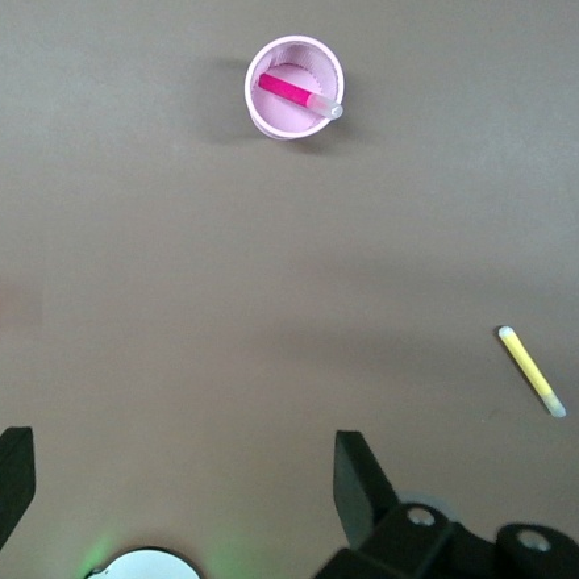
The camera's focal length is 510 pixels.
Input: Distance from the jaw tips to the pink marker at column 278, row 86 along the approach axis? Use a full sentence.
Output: In the gripper's forward direction, the gap from the tips to the pink marker at column 278, row 86 measures 37.2 cm.
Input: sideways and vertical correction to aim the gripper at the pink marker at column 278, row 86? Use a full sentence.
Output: For the TCP to aim directly at the pink marker at column 278, row 86, the required in-plane correction is 7.3 cm to the right and 21.5 cm up.
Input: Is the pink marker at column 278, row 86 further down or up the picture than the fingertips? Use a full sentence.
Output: The pink marker at column 278, row 86 is further up in the picture.
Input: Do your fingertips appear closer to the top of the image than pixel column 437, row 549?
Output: Yes.
